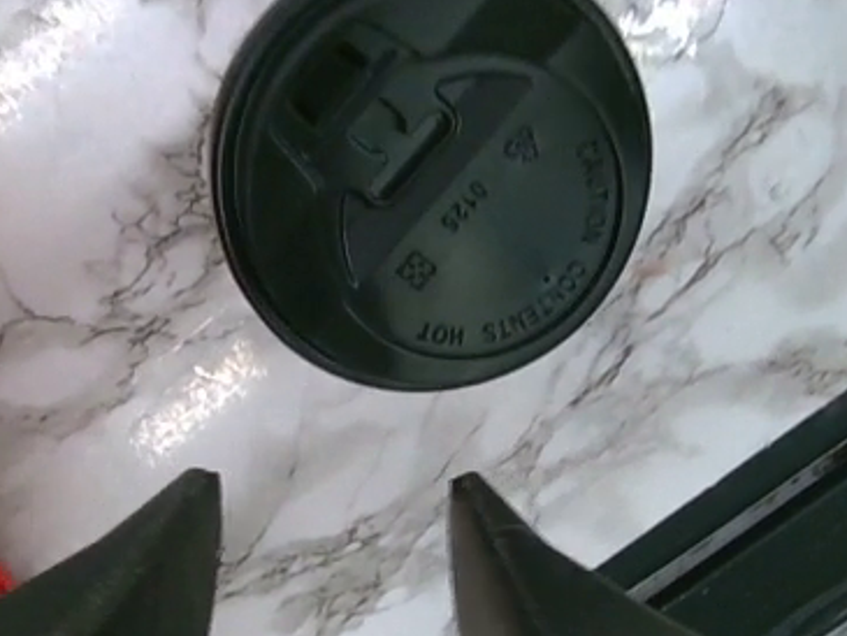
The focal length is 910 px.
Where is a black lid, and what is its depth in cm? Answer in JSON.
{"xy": [435, 147], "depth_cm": 16.8}
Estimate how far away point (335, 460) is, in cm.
32.4
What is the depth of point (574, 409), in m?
0.331
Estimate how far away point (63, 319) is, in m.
0.290
